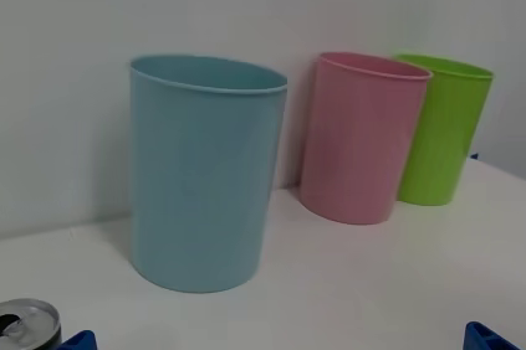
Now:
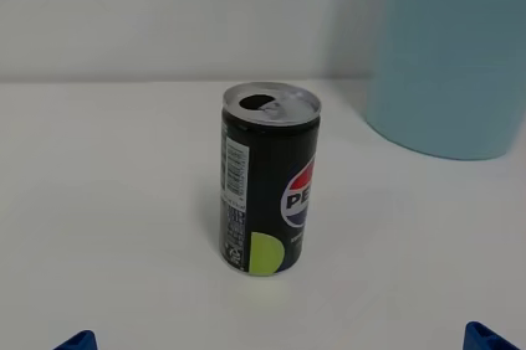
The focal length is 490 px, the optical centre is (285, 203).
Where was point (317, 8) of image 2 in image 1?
[75, 165]
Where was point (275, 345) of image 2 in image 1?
out of view
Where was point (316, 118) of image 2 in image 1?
[57, 331]
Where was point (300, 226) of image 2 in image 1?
out of view
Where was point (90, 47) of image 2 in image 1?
out of view
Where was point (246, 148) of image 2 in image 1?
out of view
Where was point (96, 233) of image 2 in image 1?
out of view
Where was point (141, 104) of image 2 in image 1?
out of view
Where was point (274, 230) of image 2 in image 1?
out of view
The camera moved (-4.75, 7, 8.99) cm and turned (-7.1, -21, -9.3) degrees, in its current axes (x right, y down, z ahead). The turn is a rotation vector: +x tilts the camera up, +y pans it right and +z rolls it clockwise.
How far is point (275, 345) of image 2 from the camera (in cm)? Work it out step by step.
Match in image 1: out of view, so can't triangulate
Depth by eye ≈ 25.0 cm
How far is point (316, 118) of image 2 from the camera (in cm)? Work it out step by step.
Match in image 1: (57, 331)
Lens distortion: small
With the camera's turn undone = (57, 331) rotated by (7.1, 21, 9.3) degrees = (242, 238)
Disparity in y = 238 − 118 = 120 px
Pixels from centre = 238 − 203 = 35 px
Depth = (focal length × move down − pixels from centre × move ahead) / disparity = (490 × 7 − 35 × 8.99) / 120 = (3430 − 314.65) / 120 = 3115.35 / 120 = 26.0 cm
